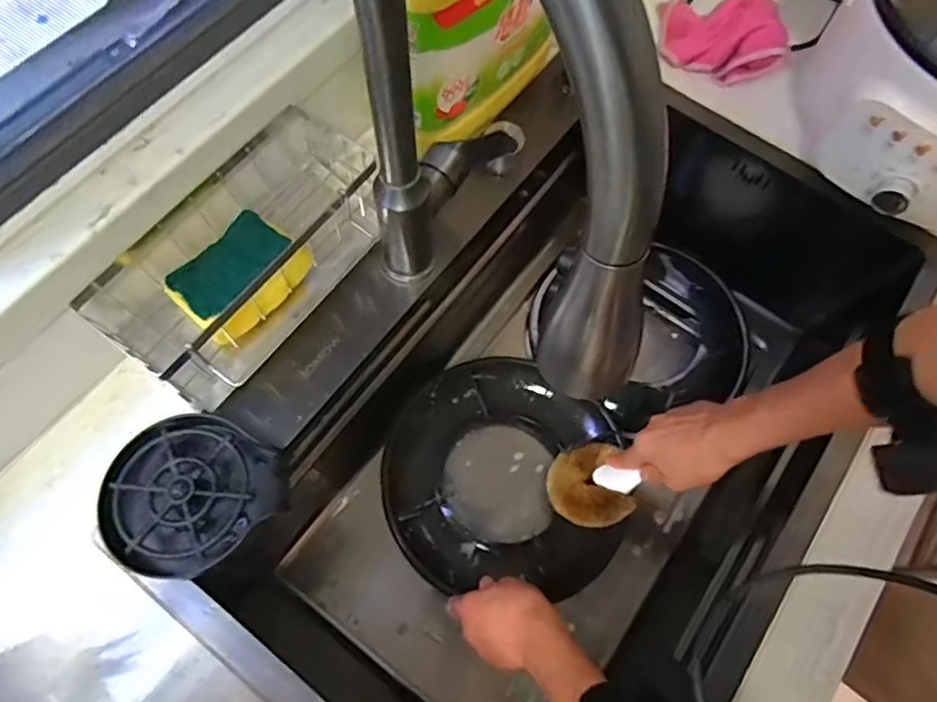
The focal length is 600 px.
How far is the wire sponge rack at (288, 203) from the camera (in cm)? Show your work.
Opposite edges: (138, 360), (369, 132)
True size: about 26.9 cm
Size in the image = sqrt((369 - 138)^2 + (360 - 132)^2) = 325 px
Depth = focal length * true size / size in the image = 600 * 26.9 / 325 = 49.7 cm
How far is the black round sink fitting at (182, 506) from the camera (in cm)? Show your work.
Opposite edges: (98, 496), (287, 496)
True size: about 14.6 cm
Size in the image = 287 - 98 = 189 px
Depth = focal length * true size / size in the image = 600 * 14.6 / 189 = 46.3 cm
